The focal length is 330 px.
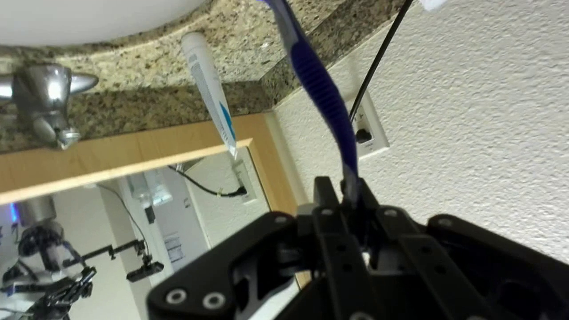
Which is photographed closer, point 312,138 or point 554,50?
point 554,50

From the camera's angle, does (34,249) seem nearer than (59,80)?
No

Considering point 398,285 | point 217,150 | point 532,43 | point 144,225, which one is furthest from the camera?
point 144,225

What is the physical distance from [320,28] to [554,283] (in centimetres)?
60.6

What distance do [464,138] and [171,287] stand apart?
500mm

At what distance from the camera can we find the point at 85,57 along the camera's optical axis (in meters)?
0.466

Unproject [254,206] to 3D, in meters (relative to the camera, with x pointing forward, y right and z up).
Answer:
(0.923, -0.084, -0.127)

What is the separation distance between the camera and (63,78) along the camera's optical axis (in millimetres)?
375

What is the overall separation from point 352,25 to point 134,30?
35.5 cm

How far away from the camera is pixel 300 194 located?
77.5 centimetres

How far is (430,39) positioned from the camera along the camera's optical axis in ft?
1.612

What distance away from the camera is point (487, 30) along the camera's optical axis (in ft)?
1.426

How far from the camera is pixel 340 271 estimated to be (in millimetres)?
87

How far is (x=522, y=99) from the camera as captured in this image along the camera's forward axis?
16.56 inches

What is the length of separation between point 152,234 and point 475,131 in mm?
2161

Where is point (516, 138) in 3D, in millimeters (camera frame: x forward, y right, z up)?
(435, 309, 31)

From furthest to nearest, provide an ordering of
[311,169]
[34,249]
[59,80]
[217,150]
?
1. [34,249]
2. [311,169]
3. [217,150]
4. [59,80]

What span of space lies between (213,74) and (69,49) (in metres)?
0.197

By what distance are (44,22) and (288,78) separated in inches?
17.31

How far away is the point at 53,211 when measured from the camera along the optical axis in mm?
963

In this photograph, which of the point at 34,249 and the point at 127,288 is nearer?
the point at 34,249

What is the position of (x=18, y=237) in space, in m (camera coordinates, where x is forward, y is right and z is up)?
(1.615, -1.311, -0.376)

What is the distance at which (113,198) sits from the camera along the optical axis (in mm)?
2433
